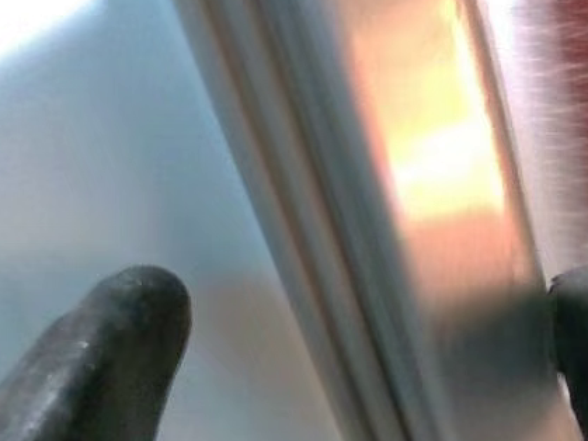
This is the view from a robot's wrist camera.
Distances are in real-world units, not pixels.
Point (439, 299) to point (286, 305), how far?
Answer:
~1.0 in
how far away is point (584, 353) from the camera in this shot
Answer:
~3.3 in
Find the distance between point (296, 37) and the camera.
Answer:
~3.1 in
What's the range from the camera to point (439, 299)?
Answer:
~3.2 in
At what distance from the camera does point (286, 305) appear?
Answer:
~3.7 in
